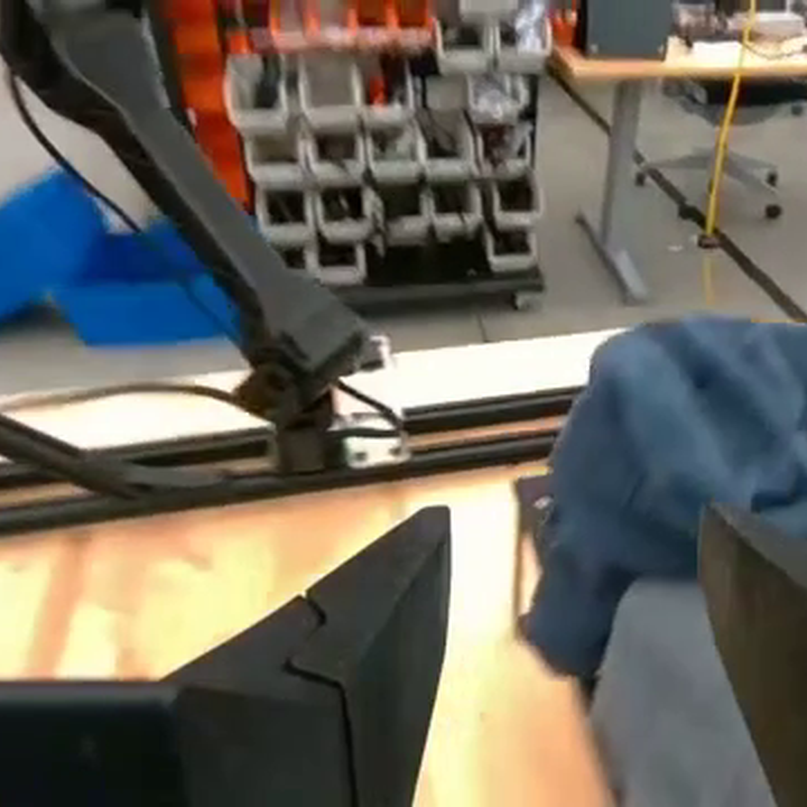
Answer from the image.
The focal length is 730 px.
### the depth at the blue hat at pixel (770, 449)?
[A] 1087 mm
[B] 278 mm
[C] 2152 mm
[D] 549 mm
B

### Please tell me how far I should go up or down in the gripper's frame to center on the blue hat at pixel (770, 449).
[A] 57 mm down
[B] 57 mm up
A

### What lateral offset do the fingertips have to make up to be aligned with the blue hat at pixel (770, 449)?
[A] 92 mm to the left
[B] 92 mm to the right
B

